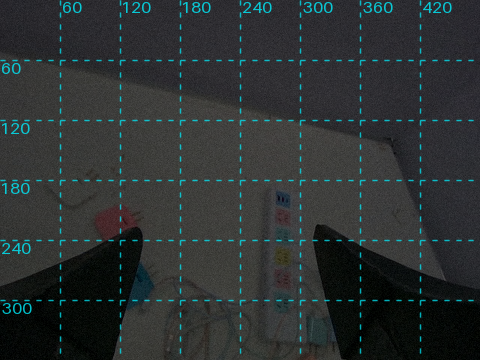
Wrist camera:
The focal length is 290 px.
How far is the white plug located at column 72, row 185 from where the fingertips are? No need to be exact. I estimate 17 inches.
